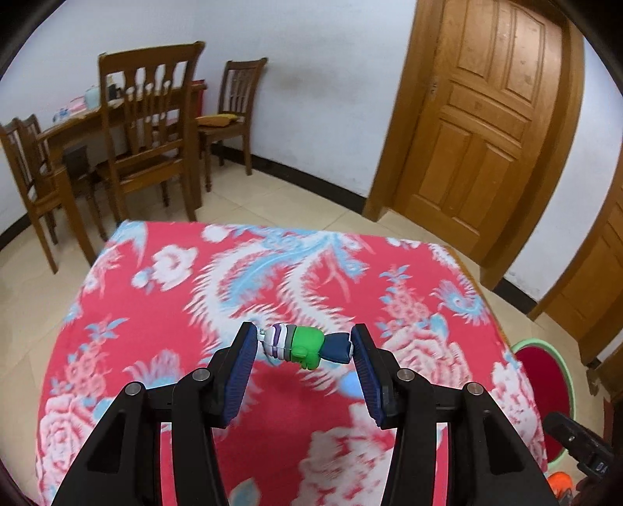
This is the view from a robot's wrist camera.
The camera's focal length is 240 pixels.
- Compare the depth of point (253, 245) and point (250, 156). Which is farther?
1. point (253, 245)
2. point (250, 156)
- 2
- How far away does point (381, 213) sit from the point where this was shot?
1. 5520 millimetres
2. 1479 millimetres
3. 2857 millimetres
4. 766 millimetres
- 2
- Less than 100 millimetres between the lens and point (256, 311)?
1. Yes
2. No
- 2
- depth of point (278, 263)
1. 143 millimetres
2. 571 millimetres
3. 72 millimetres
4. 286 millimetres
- 4
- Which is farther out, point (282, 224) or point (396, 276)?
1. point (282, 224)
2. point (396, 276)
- 1
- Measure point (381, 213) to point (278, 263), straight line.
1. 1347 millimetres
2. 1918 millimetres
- 1
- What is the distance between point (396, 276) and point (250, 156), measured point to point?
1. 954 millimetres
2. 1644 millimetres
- 2
